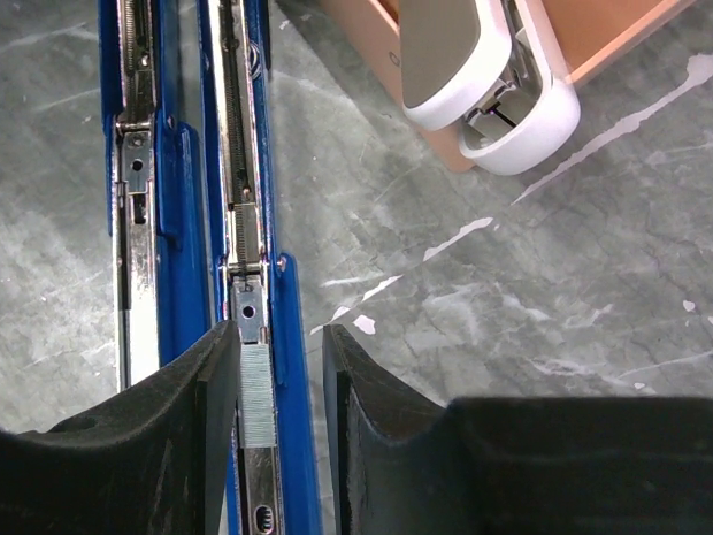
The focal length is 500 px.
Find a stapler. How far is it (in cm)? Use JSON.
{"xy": [485, 71], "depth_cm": 11.1}
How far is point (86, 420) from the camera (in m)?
0.078
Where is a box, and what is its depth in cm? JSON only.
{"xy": [600, 28], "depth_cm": 16.1}
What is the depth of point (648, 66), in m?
0.190
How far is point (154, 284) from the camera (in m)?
0.174
